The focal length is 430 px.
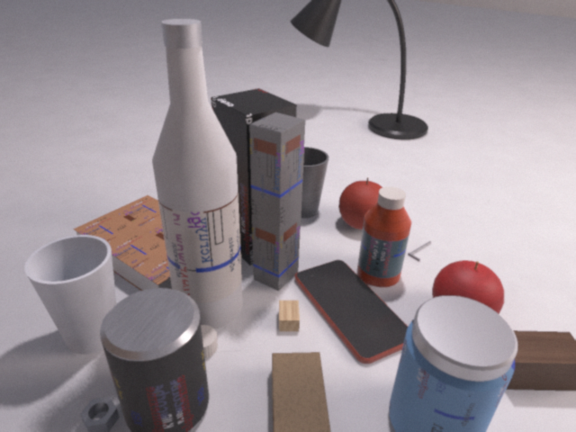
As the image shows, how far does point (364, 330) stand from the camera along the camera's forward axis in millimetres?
461

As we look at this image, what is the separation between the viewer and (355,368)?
429mm

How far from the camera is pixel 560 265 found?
57.6 centimetres

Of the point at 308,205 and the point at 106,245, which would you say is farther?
the point at 308,205

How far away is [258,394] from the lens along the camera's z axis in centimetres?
40.2

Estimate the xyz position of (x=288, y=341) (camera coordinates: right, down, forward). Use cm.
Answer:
(0.0, 13.2, 45.6)

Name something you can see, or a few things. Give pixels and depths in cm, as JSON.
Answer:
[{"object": "box", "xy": [276, 197], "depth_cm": 45.3}, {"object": "bottle", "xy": [197, 184], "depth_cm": 37.2}, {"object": "nut", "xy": [96, 409], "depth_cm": 37.9}, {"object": "block", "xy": [289, 316], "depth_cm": 46.4}]

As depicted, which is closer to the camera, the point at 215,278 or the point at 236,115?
the point at 215,278

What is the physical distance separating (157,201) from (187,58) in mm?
330

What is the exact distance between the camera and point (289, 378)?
388 millimetres

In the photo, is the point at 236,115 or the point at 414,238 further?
the point at 414,238

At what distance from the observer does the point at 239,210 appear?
1.747 feet

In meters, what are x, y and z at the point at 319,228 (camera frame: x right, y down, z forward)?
(0.046, 0.018, 0.638)

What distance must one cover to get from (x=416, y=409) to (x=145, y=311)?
0.731 ft

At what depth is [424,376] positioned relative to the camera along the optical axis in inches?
12.39

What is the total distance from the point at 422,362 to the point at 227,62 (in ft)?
4.476

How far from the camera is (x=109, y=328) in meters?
0.322

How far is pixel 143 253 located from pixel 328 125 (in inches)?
23.57
